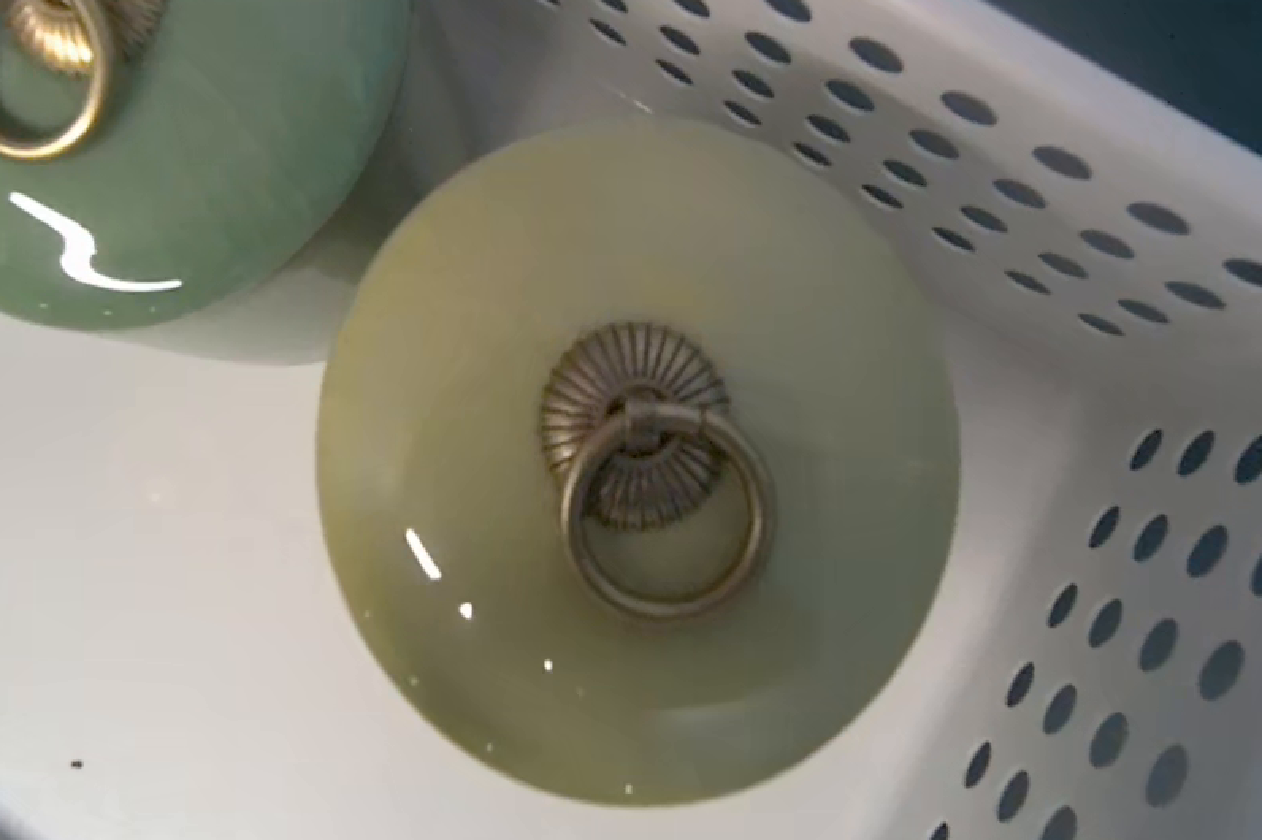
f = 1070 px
The yellow canister measures 8cm across.
